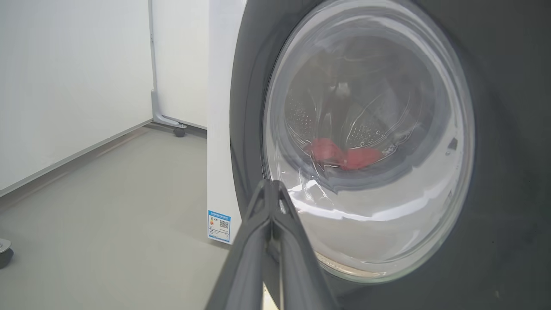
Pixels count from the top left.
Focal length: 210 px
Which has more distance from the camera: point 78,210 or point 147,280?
point 78,210

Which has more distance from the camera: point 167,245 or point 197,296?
point 167,245

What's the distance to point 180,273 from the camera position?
about 50.4 cm

